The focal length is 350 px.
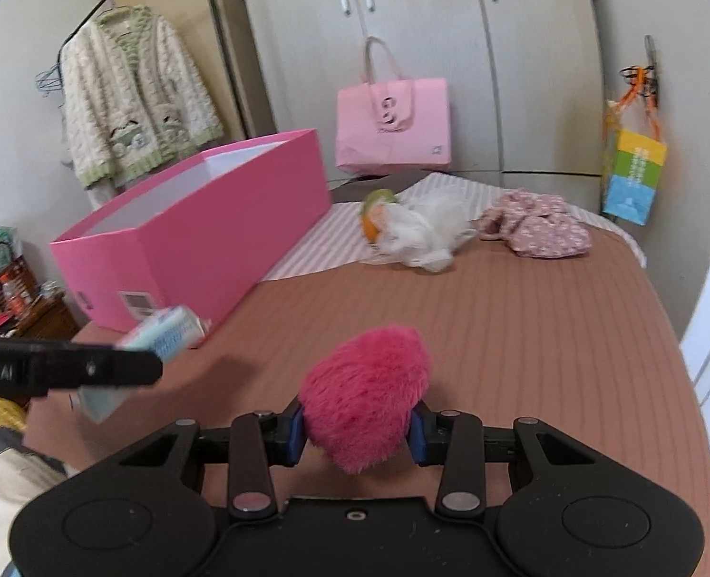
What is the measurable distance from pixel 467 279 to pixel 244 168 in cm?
21.3

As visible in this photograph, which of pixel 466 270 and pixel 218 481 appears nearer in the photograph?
pixel 218 481

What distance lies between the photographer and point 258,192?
0.318 m

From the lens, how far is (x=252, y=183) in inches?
12.06

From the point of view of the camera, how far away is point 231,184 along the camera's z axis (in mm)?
281

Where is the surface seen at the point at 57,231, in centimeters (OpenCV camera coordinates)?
(-131.8, -29.1, 115.3)

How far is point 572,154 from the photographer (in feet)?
2.895

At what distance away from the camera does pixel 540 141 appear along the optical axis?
0.896 meters

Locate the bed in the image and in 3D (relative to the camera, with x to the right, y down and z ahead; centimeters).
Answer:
(517,345), at (10.3, 3.5, 20.6)

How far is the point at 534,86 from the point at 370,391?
3.500 ft

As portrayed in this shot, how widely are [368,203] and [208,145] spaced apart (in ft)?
3.561

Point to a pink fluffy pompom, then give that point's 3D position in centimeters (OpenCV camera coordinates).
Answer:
(365, 397), at (0.3, 3.4, 10.8)

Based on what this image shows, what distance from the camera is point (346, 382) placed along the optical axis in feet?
0.373

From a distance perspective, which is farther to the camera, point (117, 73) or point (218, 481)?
point (117, 73)

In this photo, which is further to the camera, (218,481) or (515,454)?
(218,481)

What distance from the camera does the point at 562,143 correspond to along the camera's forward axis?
876 mm

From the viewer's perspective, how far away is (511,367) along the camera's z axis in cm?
19.2

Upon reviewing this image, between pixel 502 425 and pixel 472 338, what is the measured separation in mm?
70

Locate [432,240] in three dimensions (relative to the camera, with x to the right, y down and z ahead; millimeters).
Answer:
(63, -39, 284)
